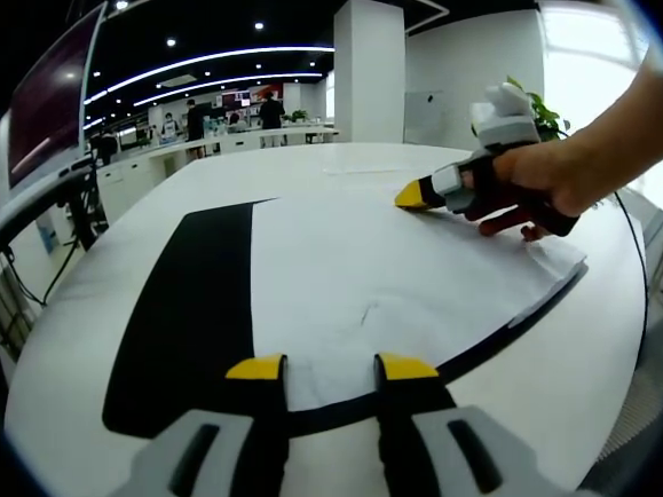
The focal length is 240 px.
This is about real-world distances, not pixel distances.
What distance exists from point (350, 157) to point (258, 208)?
44.6 centimetres

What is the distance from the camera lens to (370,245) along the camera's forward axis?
222 mm

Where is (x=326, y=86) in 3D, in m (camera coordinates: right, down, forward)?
(-0.129, -4.510, 5.633)

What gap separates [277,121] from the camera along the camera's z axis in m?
3.99

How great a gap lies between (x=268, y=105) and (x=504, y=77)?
3.86 metres

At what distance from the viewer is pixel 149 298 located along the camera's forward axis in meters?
0.16

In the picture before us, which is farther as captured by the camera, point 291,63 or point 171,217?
point 291,63

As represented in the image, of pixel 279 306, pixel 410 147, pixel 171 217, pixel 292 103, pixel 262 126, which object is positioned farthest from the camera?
pixel 292 103

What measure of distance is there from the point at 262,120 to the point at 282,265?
4570mm

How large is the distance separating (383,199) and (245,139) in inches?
84.56

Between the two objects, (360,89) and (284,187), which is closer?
(284,187)

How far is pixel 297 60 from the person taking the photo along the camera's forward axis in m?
4.96

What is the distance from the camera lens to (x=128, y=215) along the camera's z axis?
0.34m

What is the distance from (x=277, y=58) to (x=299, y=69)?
0.79 meters

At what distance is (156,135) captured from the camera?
418.9 cm

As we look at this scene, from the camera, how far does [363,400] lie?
0.335 feet

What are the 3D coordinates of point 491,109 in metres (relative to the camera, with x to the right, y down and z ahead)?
(0.170, -0.147, 0.181)

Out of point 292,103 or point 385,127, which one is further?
point 292,103

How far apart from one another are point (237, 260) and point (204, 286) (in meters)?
0.04

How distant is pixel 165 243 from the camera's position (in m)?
0.24

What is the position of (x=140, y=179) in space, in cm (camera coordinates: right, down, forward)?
(-185.2, -66.7, 172.1)

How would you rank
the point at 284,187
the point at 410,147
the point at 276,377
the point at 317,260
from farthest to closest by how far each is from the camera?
the point at 410,147 > the point at 284,187 > the point at 317,260 > the point at 276,377

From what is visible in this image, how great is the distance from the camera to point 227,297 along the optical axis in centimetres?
16.8
